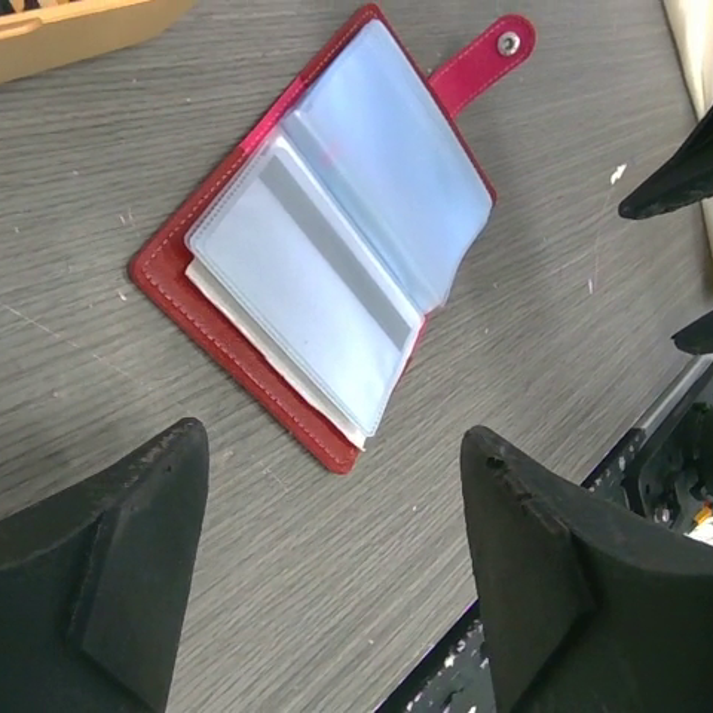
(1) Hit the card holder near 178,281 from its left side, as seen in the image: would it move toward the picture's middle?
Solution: Yes.
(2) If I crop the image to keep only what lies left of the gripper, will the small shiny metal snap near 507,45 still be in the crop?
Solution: No.
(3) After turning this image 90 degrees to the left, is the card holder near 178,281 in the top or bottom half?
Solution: Bottom.
